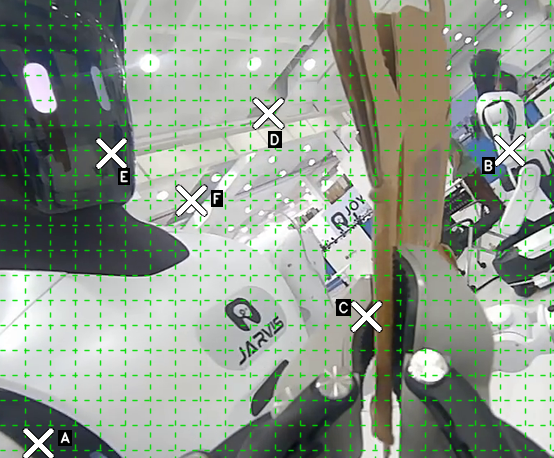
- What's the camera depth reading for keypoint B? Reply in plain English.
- 209.9 centimetres or so.
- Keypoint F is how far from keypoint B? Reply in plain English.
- Roughly 556.3 centimetres in a straight line.
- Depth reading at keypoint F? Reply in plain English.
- About 698.7 centimetres.
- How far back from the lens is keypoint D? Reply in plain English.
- The depth is 717.3 centimetres.
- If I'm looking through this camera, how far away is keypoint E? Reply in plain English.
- Its depth is about 40.4 centimetres.
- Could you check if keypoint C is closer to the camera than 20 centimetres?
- yep
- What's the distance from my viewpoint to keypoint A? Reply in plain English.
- Estimated at 28.9 centimetres.
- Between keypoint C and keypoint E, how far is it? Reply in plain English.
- About 35.5 centimetres.
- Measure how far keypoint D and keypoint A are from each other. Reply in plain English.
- They're about 720.5 centimetres apart.
